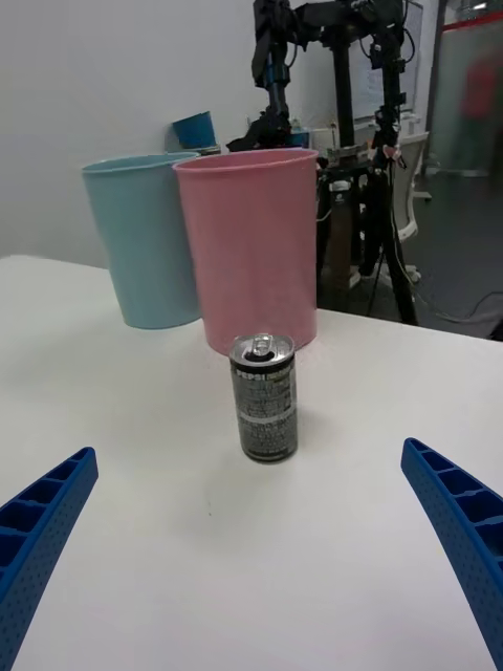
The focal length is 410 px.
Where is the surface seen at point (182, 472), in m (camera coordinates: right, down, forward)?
(-0.055, 0.115, 0.352)

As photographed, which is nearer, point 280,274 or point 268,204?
point 268,204

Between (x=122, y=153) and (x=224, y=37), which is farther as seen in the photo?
(x=224, y=37)

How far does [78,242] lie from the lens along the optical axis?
1.741 meters

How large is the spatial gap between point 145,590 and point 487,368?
1.303 ft

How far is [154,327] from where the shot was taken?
1.960 ft

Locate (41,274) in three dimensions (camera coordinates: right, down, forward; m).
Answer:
(-0.445, -0.139, 0.882)

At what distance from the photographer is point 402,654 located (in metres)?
0.221

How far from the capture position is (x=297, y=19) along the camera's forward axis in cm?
71.4

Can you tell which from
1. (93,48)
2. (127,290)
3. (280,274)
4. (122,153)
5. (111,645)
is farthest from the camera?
(122,153)

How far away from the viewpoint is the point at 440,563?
0.862ft

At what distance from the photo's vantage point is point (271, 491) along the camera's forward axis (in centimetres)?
32.6

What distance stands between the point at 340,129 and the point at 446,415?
2.327 ft

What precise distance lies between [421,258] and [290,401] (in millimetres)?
3060

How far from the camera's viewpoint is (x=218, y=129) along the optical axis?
2325mm

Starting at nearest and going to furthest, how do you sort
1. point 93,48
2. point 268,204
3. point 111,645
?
point 111,645
point 268,204
point 93,48

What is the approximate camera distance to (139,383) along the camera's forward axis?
479 mm

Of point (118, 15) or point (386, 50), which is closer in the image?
point (386, 50)

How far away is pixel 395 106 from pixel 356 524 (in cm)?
93.4

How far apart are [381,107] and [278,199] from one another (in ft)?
2.264

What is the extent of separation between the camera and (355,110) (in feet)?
10.185

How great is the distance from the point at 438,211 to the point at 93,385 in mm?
4527

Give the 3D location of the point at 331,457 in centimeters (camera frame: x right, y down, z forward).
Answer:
(7.2, 10.2, 35.3)
